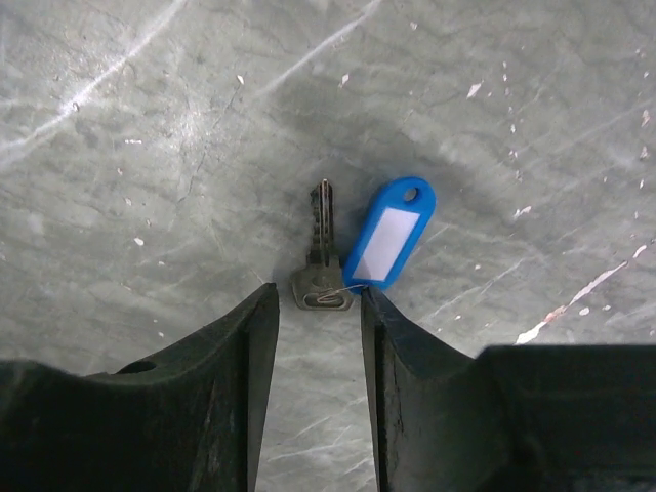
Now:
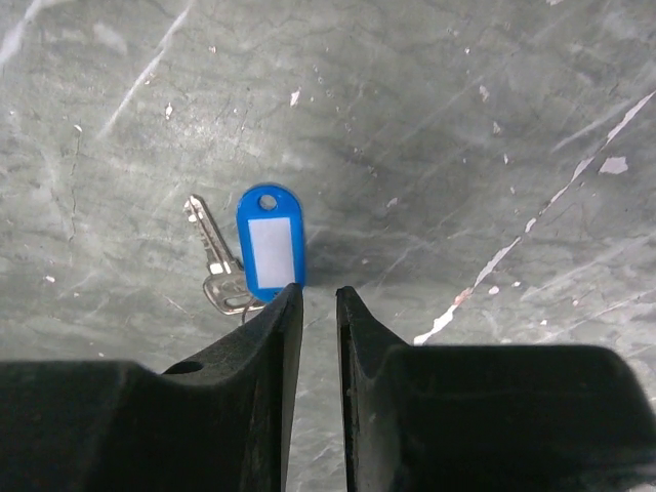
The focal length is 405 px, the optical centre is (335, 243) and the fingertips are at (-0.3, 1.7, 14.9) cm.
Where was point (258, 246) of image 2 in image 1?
[381, 238]
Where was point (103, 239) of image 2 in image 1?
[217, 205]
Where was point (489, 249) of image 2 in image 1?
[595, 270]
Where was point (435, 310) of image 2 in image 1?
[524, 324]
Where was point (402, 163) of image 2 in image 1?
[548, 173]
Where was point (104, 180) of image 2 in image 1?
[245, 141]
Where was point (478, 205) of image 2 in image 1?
[600, 225]
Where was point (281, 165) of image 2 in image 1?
[435, 156]
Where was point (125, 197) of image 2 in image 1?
[261, 163]
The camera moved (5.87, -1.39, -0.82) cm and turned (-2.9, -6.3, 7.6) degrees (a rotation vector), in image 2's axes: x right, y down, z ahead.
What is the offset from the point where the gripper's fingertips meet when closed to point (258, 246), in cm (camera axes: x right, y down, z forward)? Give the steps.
In image 1: (381, 238)
Lens distortion: small
Corrected for the turn = (381, 238) rotated by (2.9, 6.3, -7.6) degrees = (424, 208)
Shift in x = 424 - 258 = 166 px
Pixels from centre = 424 - 335 = 89 px
Depth = (focal length · move right - pixels from centre · move ahead) / shift = (405 · 5.87 - 89 · (-0.82)) / 166 = (2377.35 - (-72.98)) / 166 = 2450.33 / 166 = 14.8 cm
Right of the camera = (x - centre x) · depth / focal length = (258 - 335) · 14.8 / 405 = -2.8 cm
Down from the camera = (y - centre y) · depth / focal length = (246 - 243) · 14.8 / 405 = 0.1 cm
Offset = (right, down, depth) - fingertips = (-2.8, 0.1, 14.8) - (-0.3, 1.7, 14.9) = (-2.5, -1.6, -0.1) cm
Would the fingertips close on that exact spot? maybe
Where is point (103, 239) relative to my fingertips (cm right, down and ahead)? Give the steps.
In image 1: (217, 205)
Lens distortion: small
Corrected for the turn = (217, 205) rotated by (2.9, 6.3, -7.6) degrees = (258, 198)
Shift in x = 258 - 103 = 155 px
Pixels from centre = 258 - 335 = -77 px
Depth = (focal length · move right - pixels from centre · move ahead) / shift = (405 · 5.87 - (-77) · (-0.82)) / 155 = (2377.35 - 63.14) / 155 = 2314.21 / 155 = 14.9 cm
Right of the camera = (x - centre x) · depth / focal length = (103 - 335) · 14.9 / 405 = -8.5 cm
Down from the camera = (y - centre y) · depth / focal length = (239 - 243) · 14.9 / 405 = -0.1 cm
Offset = (right, down, depth) - fingertips = (-8.5, -0.1, 14.9) - (-0.3, 1.7, 14.9) = (-8.2, -1.8, 0.0) cm
Would the fingertips close on that exact spot? no
